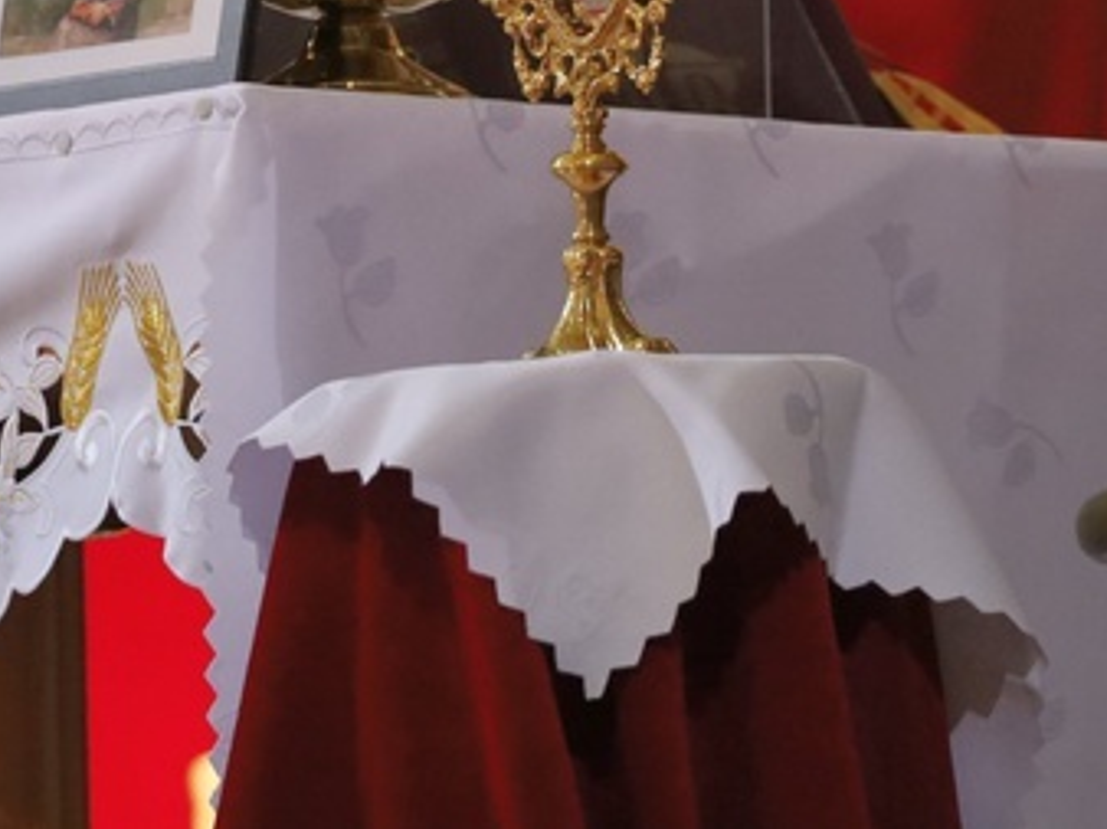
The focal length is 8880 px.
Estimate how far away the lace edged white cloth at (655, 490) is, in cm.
375.6
